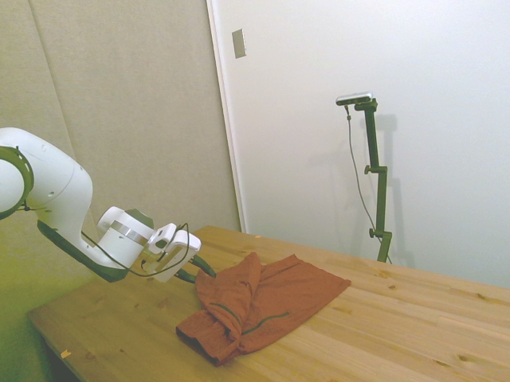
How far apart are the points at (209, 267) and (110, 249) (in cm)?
29.4
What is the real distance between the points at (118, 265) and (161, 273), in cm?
21.1
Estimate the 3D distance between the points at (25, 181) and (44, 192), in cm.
9.7
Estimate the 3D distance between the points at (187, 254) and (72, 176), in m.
0.395
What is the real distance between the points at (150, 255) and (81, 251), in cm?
21.9
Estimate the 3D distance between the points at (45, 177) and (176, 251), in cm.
42.0
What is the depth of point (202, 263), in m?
0.902
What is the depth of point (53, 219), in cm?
57.2
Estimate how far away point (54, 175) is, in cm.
52.6
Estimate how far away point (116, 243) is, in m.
0.727
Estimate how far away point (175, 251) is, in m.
0.870
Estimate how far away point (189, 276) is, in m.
0.937
